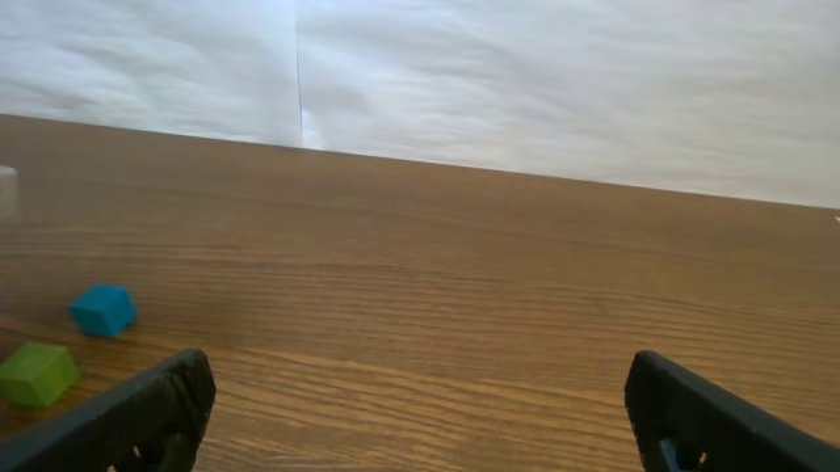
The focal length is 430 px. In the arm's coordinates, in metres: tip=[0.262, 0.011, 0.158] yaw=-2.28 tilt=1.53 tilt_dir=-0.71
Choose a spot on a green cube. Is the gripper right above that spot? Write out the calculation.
Green cube: at (40, 373)
Spot straight below the gripper: below the image
Error right in the image ≈ -0.219 m
Error up in the image ≈ 0.105 m
Image right, in the arm's axes = (cos(yaw), sin(yaw)) = (cos(-2.28), sin(-2.28)) = (-0.651, -0.759)
Image up, in the arm's axes = (-sin(yaw), cos(yaw)) = (0.759, -0.651)
Move = error right × image right + error up × image up = -0.219 × (-0.651, -0.759) + 0.105 × (0.759, -0.651) = (0.222, 0.098) m
Goal = tip + move = (0.262, 0.011) + (0.222, 0.098) = (0.484, 0.109) m
Distance to move = √(0.222² + 0.098²) = 0.243 m
Lined up (within 0.02 m)? 0.243 ≥ 0.02, so no
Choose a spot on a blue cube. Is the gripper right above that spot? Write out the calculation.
Blue cube: at (103, 312)
Spot straight below the gripper: below the image
Error right in the image ≈ -0.220 m
Error up in the image ≈ 0.162 m
Image right, in the arm's axes = (cos(yaw), sin(yaw)) = (cos(-2.28), sin(-2.28)) = (-0.651, -0.759)
Image up, in the arm's axes = (-sin(yaw), cos(yaw)) = (0.759, -0.651)
Move = error right × image right + error up × image up = -0.220 × (-0.651, -0.759) + 0.162 × (0.759, -0.651) = (0.266, 0.062) m
Goal = tip + move = (0.262, 0.011) + (0.266, 0.062) = (0.528, 0.073) m
Distance to move = √(0.266² + 0.062²) = 0.273 m
Lined up (within 0.02 m)? 0.273 ≥ 0.02, so no
